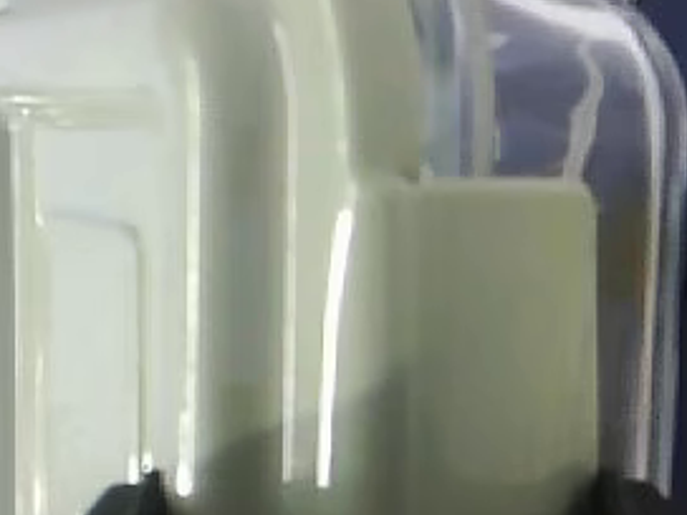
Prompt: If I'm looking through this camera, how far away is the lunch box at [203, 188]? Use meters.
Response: 0.107 m

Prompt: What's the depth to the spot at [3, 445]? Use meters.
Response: 0.159 m

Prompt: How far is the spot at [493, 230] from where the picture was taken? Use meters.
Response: 0.099 m

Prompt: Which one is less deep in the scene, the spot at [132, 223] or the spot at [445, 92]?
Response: the spot at [445, 92]

